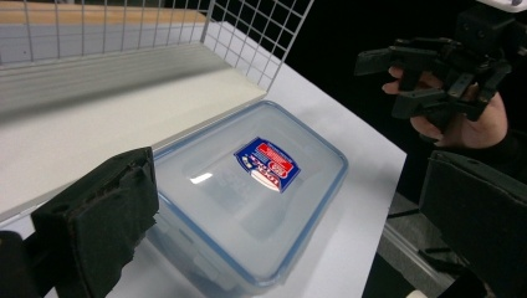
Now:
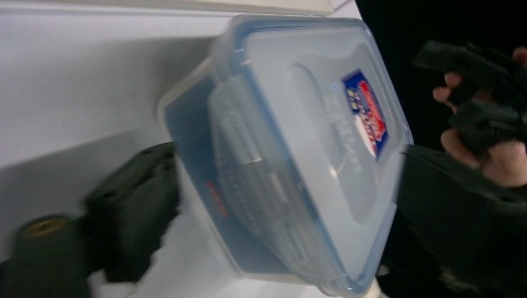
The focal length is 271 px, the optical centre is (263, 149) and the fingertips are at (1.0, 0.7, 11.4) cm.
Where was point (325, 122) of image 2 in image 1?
[218, 188]
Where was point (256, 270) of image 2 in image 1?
out of view
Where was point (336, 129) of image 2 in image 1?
[230, 188]
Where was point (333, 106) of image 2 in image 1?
[224, 175]
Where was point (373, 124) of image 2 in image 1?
[275, 169]
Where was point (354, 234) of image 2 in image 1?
[258, 249]
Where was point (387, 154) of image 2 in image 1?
[300, 181]
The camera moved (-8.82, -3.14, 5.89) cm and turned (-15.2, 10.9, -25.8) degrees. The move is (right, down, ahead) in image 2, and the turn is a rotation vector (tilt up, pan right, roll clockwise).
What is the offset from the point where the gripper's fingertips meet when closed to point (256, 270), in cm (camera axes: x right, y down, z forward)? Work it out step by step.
In image 1: out of view, so can't triangulate
Depth ≈ 13.8 cm
Right of the camera = (x - centre x) × depth / focal length = (256 - 263) × 13.8 / 271 = -0.4 cm
Down from the camera = (y - centre y) × depth / focal length = (270 - 149) × 13.8 / 271 = 6.2 cm
Offset = (right, down, depth) - fingertips = (-0.4, 6.2, 13.8) - (1.0, 0.7, 11.4) = (-1.4, 5.5, 2.4) cm
Would the fingertips close on that exact spot? no
